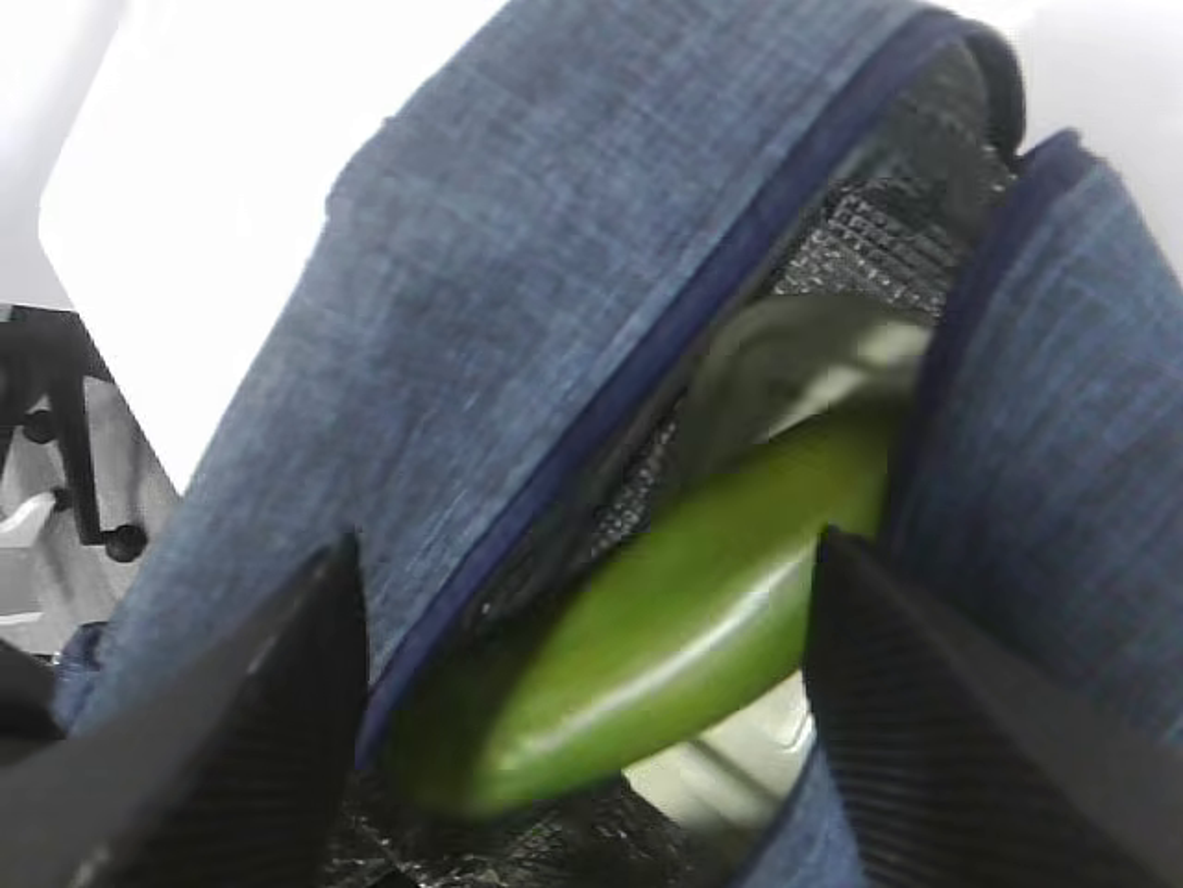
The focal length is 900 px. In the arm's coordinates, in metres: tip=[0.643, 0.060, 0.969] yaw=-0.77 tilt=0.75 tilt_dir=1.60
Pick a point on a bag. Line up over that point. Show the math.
Bag: at (555, 276)
Going straight down, the gripper lands at: (910, 527)
Error right in the image ≈ -0.004 m
Error up in the image ≈ 0.044 m
Image right, in the arm's axes = (cos(yaw), sin(yaw)) = (cos(-0.77), sin(-0.77)) = (0.718, -0.696)
Image up, in the arm's axes = (-sin(yaw), cos(yaw)) = (0.696, 0.718)
Move = error right × image right + error up × image up = -0.004 × (0.718, -0.696) + 0.044 × (0.696, 0.718) = (0.028, 0.034) m
Target = tip + move = (0.643, 0.060) + (0.028, 0.034) = (0.671, 0.094) m
Length of the move = √(0.028² + 0.034²) = 0.044 m
Already lined up (within 0.02 m)? 0.044 ≥ 0.02, so no
